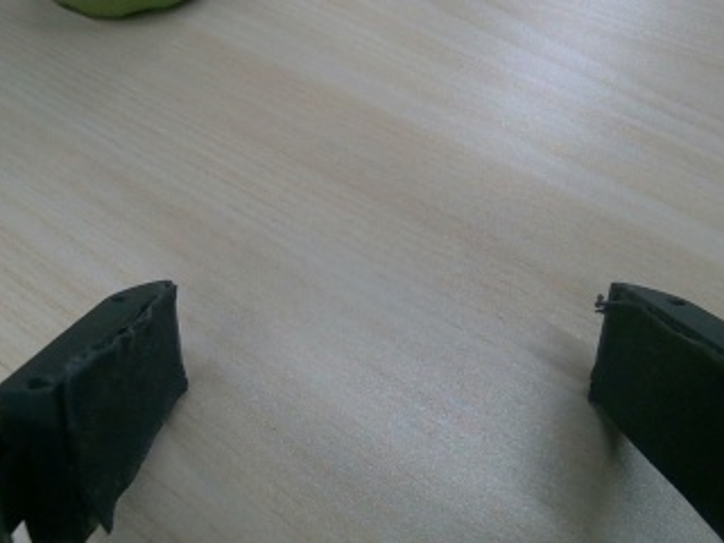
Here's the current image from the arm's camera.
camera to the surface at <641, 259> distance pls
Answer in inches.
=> Approximately 4.7 inches
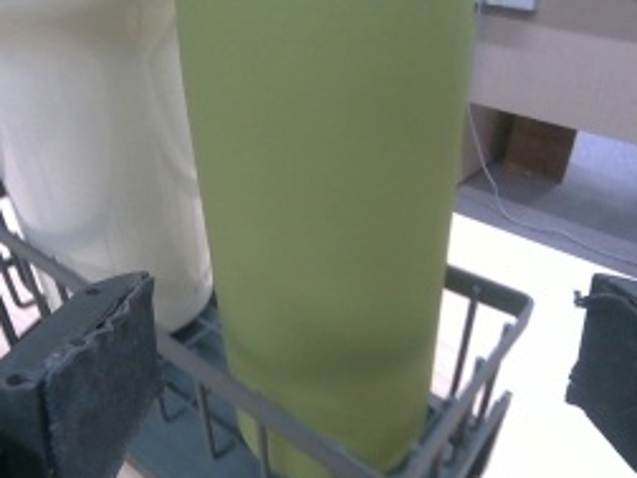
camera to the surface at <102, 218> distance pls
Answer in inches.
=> Approximately 8.1 inches
